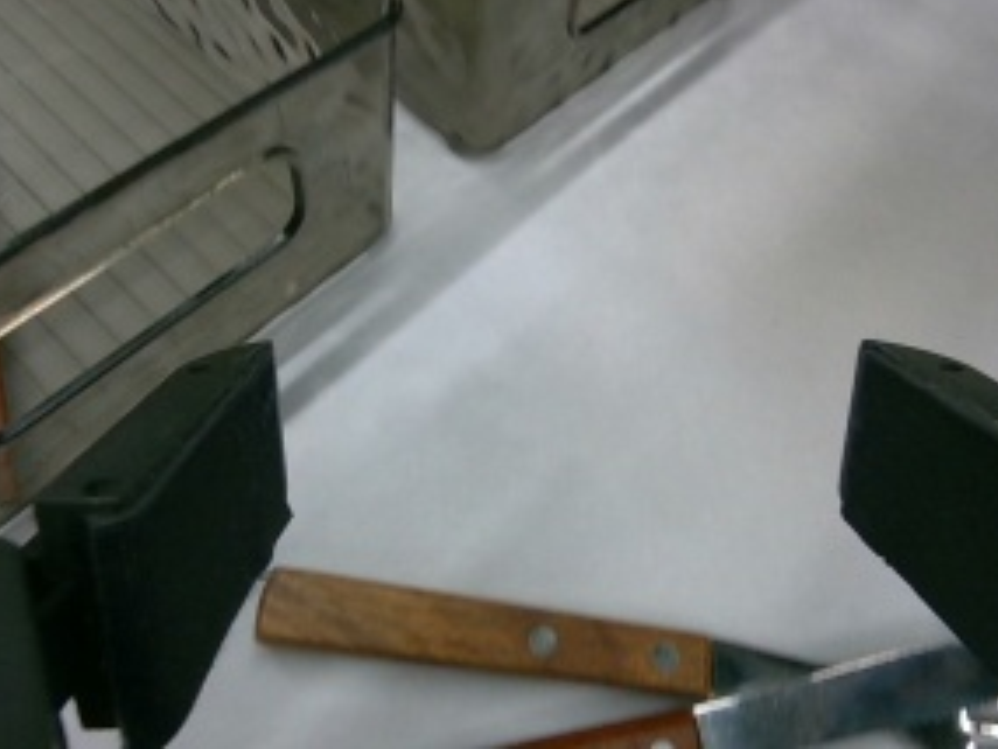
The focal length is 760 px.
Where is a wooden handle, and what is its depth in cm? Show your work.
Position in the image: (330, 614)
Edge pixels: (481, 666), (490, 604)
Apparent size = sqrt((490 - 481)^2 + (666 - 604)^2) = 63 px
Real size ≈ 1.3 cm
Distance from the camera = focal length * real size / apparent size = 760 * 1.3 / 63 = 15.7 cm
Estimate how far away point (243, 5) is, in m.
0.206
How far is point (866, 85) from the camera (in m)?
0.282
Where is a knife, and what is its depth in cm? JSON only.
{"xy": [894, 687], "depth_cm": 17.1}
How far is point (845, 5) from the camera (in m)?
0.304
